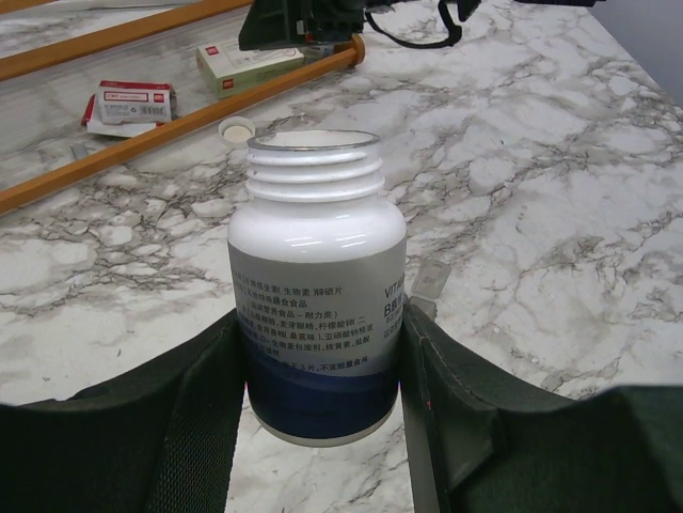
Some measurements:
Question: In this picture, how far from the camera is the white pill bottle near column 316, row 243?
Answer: 10.0 cm

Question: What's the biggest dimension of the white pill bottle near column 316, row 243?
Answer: 8.8 cm

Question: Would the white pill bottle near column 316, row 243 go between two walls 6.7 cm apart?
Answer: Yes

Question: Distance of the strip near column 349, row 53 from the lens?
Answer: 53.1 cm

